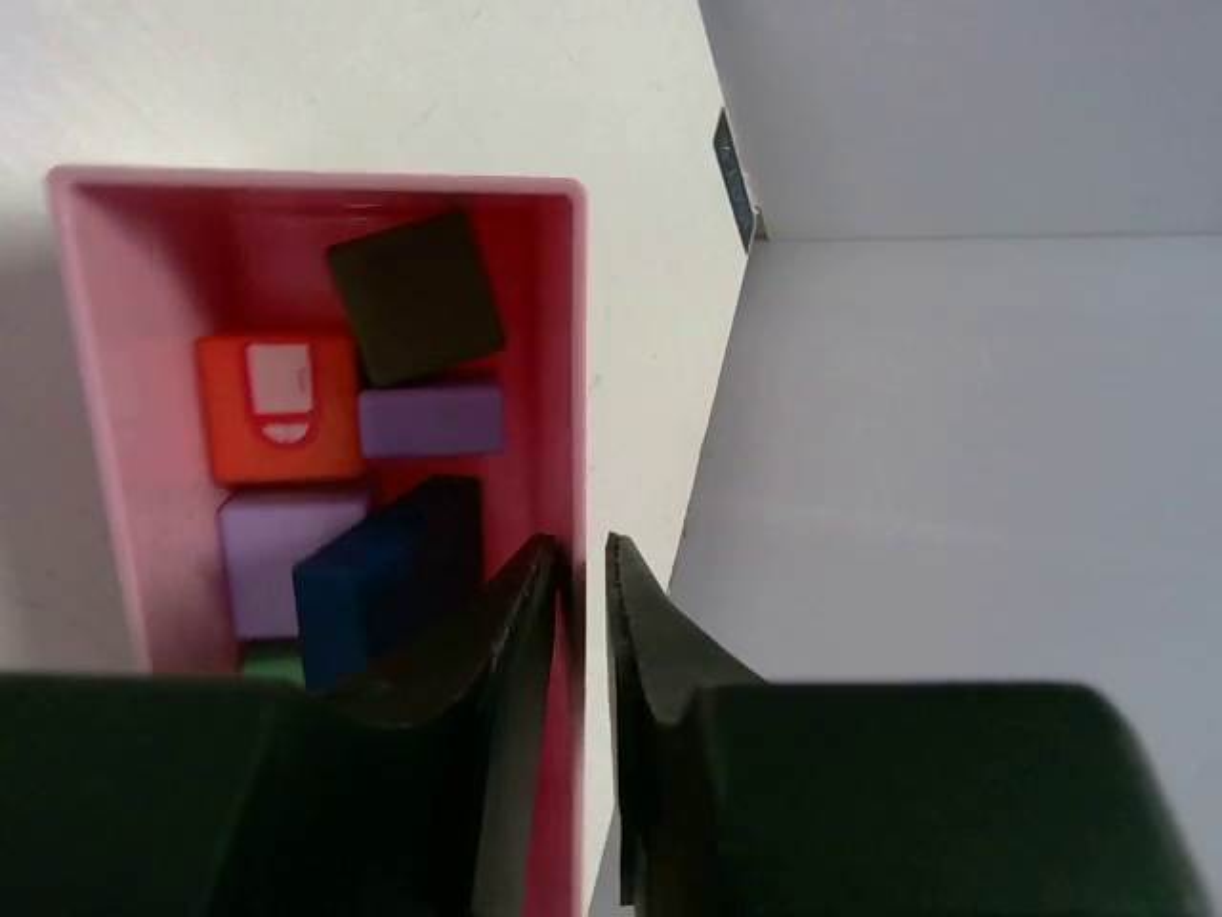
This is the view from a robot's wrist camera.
From the dark block at (413, 285), in which camera directions and by how much does the blue block at (405, 564) lie? Left/right, up/down, forward/back please. 0 centimeters to the left; 5 centimeters down; 0 centimeters back
Considering the location of the blue block at (405, 564), what displacement along the camera's left/right, up/down and forward/back would the lilac cube at (455, 419) need to reach it? 1 centimeter to the left; 3 centimeters down; 1 centimeter back
Judging by the photo, is the lilac cube at (455, 419) more to the left or more to the right than the pink tray at (180, 256)? right
So the gripper opens to 3 centimeters. Is the lilac cube at (455, 419) narrow enough for it? yes
relative to the pink tray at (180, 256), is the lilac cube at (455, 419) down or up in the photo down
